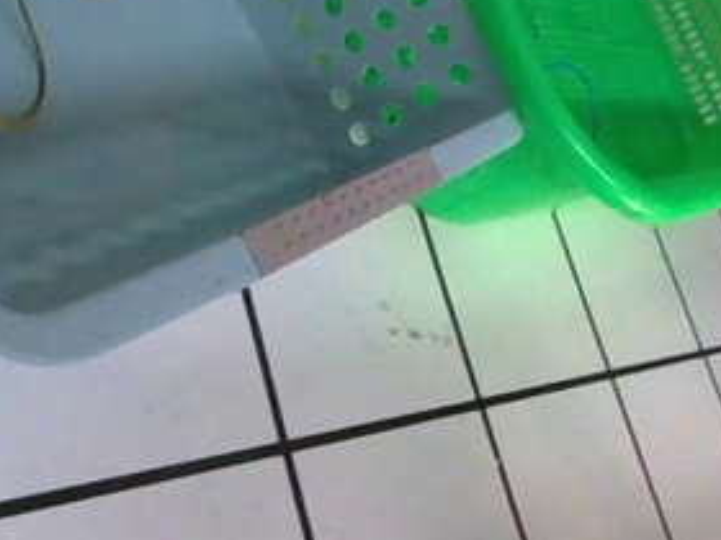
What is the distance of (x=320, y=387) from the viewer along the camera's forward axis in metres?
0.34

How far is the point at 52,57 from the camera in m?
0.31

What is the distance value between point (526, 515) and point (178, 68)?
0.674ft

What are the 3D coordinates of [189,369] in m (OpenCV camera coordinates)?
(-0.049, 0.028, 0.305)

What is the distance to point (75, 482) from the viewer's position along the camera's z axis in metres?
0.27

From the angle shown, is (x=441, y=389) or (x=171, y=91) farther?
(x=441, y=389)

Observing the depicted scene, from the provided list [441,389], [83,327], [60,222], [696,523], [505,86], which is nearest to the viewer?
[83,327]

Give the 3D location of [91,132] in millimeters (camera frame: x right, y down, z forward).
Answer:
(-80, -41, 307)

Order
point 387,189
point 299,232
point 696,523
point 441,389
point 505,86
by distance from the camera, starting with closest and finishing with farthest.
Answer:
point 299,232 < point 387,189 < point 505,86 < point 441,389 < point 696,523

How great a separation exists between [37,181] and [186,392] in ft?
0.24

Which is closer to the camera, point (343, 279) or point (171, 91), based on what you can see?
point (171, 91)

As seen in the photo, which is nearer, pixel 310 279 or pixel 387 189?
pixel 387 189

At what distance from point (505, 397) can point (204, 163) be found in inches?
6.07

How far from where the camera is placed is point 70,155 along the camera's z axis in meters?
0.30

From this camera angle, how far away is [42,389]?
272mm

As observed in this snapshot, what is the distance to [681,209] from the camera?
352mm

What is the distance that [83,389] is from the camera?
28.0cm

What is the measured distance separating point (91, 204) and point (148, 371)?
1.98 inches

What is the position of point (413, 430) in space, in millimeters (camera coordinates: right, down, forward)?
(19, 55, 361)

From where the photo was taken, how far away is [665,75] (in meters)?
0.63

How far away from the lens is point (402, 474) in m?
0.35

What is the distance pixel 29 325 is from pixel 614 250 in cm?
38.1

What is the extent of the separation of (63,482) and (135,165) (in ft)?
0.32
